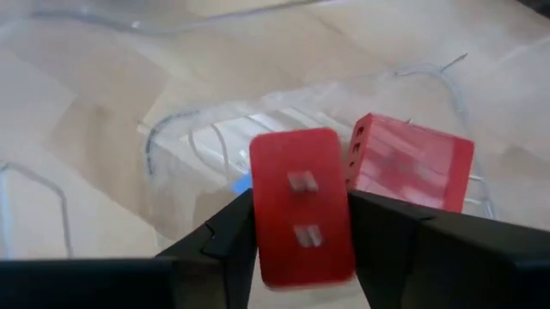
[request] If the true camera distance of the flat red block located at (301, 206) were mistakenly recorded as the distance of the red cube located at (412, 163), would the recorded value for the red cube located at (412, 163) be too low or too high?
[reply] too low
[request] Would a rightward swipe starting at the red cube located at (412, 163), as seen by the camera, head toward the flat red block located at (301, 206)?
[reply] no
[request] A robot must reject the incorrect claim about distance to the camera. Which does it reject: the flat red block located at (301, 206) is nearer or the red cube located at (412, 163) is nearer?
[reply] the red cube is nearer
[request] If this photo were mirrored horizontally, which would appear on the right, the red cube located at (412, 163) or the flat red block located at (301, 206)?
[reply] the flat red block
